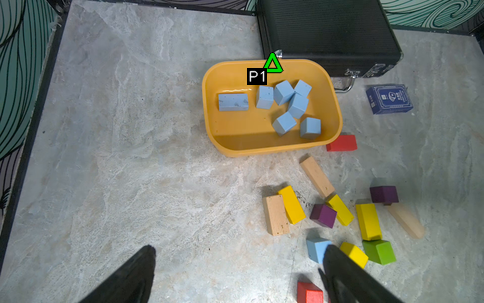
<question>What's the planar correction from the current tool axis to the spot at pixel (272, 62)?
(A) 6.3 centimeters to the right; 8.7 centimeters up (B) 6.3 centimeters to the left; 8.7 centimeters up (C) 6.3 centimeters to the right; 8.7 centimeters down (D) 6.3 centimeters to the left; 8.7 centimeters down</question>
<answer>A</answer>
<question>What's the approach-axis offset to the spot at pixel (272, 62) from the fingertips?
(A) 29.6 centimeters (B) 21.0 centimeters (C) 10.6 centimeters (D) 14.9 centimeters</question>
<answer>A</answer>
